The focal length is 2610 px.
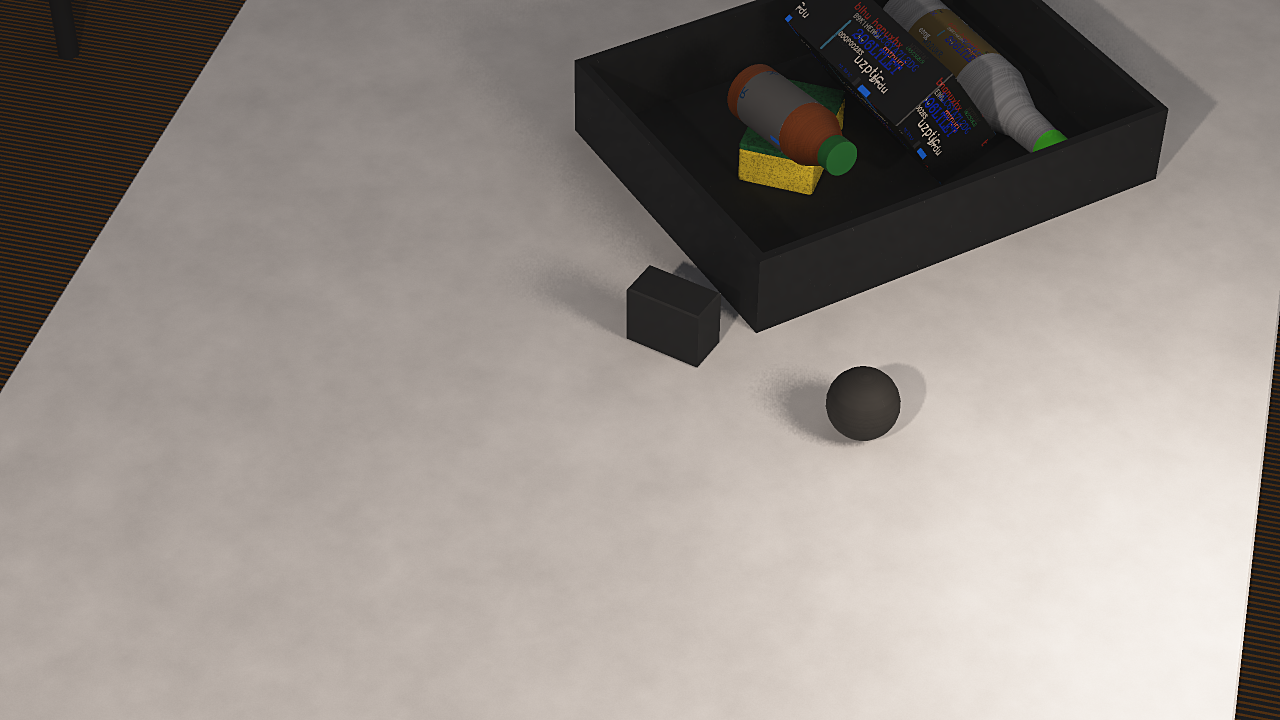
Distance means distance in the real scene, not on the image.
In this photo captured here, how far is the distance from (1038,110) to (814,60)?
0.21 metres

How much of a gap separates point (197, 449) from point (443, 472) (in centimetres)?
18.9

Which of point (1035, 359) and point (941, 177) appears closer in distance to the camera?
point (1035, 359)

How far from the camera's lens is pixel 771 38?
91.13 inches

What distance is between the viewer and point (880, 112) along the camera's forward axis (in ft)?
7.10

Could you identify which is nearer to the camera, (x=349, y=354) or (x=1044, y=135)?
(x=349, y=354)

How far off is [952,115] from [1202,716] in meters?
0.59

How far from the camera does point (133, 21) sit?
11.472 ft

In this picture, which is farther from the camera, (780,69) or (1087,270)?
(780,69)

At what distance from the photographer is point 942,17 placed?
2.29 metres

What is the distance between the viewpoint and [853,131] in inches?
89.32

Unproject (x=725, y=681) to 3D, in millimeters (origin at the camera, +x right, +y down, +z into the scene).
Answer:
(59, 224, 1819)

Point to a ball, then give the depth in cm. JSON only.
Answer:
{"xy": [863, 403], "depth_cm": 195.5}

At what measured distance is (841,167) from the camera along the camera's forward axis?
83.13 inches

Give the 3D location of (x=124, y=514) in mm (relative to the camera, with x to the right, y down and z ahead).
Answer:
(-381, 114, 1931)

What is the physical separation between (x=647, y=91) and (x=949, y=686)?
0.68 meters

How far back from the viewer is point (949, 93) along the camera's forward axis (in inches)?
84.57

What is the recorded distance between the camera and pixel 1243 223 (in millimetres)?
2187
